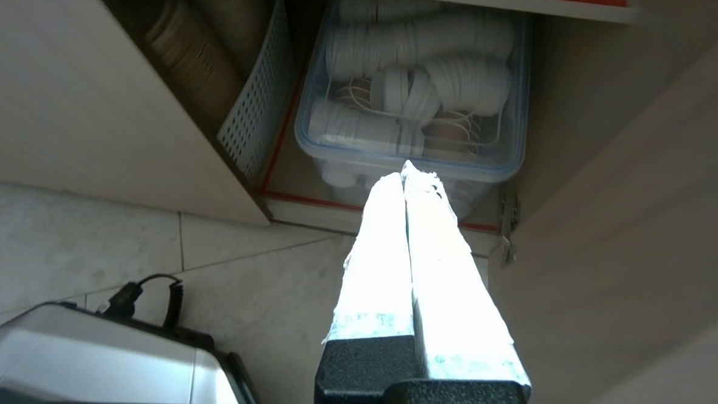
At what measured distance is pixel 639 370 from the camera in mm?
271

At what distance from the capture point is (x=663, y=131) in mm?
261

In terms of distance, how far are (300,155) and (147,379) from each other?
437 mm

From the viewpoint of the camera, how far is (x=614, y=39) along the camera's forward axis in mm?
350

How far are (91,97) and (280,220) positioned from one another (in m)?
0.389

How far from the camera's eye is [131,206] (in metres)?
0.816

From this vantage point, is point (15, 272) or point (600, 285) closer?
point (600, 285)

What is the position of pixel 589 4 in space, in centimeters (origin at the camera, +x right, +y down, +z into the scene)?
(19.3, -16.6, 32.2)

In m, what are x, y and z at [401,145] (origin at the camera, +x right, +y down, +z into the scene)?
(0.055, -0.074, 0.510)

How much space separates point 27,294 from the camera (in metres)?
0.761

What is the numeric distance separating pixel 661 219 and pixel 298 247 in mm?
609

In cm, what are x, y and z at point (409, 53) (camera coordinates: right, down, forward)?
(7.5, -21.9, 57.8)

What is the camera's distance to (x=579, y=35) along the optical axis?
0.424 meters

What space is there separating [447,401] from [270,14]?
712 mm

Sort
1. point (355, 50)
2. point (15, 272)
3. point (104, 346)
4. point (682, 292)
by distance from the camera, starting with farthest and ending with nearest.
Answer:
point (15, 272) > point (355, 50) > point (104, 346) > point (682, 292)

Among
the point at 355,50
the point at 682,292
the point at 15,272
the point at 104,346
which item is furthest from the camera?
the point at 15,272

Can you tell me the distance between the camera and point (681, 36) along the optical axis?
25.8 centimetres

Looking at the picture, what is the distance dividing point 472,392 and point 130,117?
0.447 metres

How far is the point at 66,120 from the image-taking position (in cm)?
44.8

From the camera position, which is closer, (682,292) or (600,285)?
(682,292)

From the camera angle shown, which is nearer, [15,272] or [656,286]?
[656,286]

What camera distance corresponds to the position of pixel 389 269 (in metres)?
0.087

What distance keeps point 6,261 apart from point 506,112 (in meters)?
0.962
